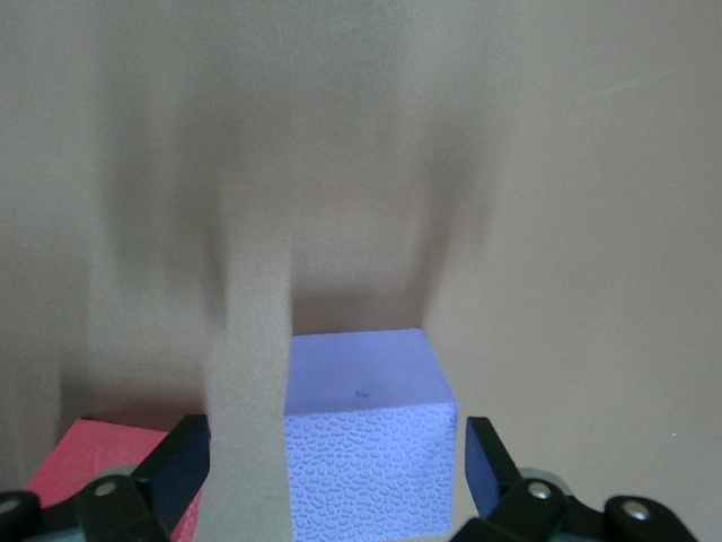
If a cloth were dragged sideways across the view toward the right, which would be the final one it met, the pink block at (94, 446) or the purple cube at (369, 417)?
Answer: the purple cube
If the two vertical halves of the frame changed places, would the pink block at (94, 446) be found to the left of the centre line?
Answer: no
